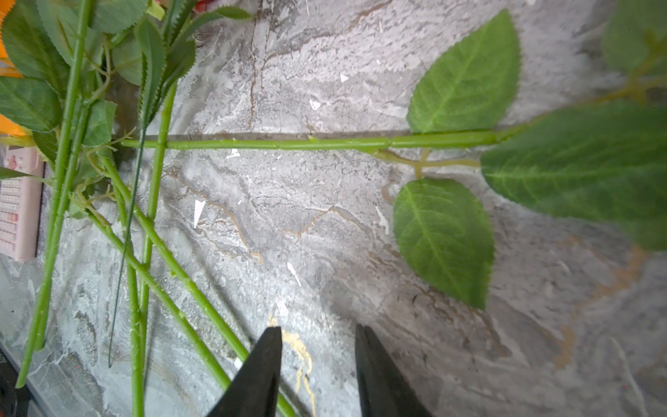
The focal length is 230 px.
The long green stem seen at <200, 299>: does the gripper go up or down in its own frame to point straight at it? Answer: down
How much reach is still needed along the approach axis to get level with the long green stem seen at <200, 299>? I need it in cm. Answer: roughly 4.1cm
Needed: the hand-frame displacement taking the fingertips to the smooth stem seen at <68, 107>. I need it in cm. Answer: left 18.2cm, up 7.2cm, forward 11.4cm
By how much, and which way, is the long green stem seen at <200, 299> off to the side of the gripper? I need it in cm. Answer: left 7.4cm
